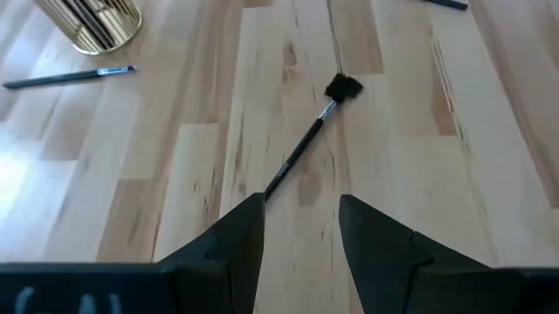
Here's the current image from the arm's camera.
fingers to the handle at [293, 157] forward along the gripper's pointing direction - 0.108 m
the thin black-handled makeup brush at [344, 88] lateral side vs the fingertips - right
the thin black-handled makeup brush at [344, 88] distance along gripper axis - 0.147 m
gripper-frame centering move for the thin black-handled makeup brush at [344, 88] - 0.042 m to the right, then 0.030 m up
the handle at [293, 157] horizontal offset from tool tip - 0.001 m to the left
